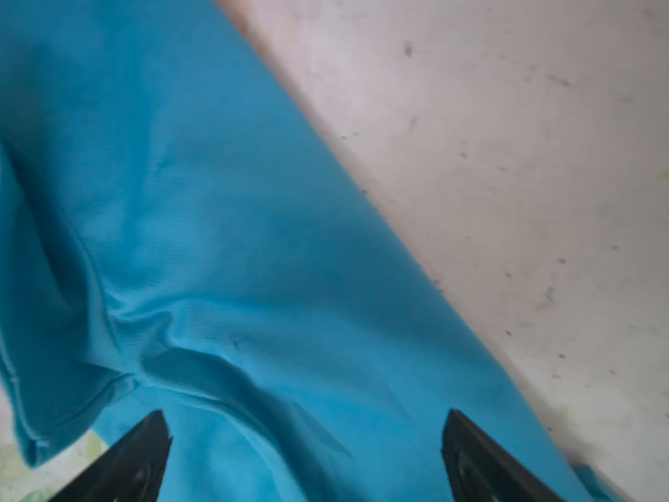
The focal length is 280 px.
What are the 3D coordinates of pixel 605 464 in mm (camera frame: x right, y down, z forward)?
(137, 102, 154)

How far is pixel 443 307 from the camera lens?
139mm

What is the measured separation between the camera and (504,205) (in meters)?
0.143

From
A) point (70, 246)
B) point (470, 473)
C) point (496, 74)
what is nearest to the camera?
point (470, 473)

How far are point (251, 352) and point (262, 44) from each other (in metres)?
0.136

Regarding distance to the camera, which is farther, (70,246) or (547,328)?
(547,328)

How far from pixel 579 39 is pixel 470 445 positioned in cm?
16.4

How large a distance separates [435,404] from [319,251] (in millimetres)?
90

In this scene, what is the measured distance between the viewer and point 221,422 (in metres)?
0.140

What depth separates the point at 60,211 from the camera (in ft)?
0.383

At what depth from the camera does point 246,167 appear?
0.126 metres

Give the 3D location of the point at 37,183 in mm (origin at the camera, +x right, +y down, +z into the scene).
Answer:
(-136, -29, 115)

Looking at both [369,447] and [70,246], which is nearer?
[70,246]

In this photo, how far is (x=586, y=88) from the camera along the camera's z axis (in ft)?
0.464

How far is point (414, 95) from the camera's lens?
138 mm

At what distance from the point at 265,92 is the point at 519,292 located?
14.9 cm

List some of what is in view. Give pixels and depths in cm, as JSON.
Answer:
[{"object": "blue tee", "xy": [215, 218], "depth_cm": 12.4}]

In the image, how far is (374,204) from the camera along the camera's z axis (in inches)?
5.55
